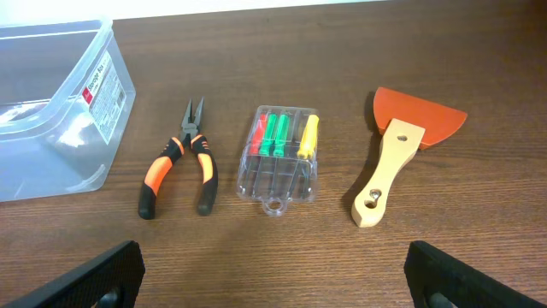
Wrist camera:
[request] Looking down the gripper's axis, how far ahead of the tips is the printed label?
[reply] approx. 7.9 inches
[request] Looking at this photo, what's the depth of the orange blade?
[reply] approx. 12.0 inches
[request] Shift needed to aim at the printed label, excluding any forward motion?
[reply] 6.6 inches left; 0.4 inches up
